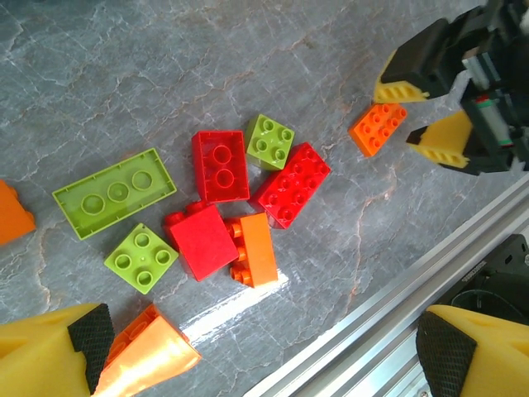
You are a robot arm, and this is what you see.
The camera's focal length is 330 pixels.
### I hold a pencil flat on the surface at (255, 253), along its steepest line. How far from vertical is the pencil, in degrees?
around 90°

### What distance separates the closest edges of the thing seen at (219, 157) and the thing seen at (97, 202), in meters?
around 0.013 m

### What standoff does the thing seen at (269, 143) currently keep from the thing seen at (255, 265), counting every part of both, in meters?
around 0.036 m

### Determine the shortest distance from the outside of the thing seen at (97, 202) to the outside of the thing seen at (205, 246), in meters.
around 0.012 m

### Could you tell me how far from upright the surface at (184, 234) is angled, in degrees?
around 89°

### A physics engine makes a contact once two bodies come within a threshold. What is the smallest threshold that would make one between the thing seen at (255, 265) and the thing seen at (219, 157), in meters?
around 0.011 m

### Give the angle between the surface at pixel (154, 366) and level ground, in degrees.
around 1°

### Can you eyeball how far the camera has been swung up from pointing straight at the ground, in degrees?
around 27°

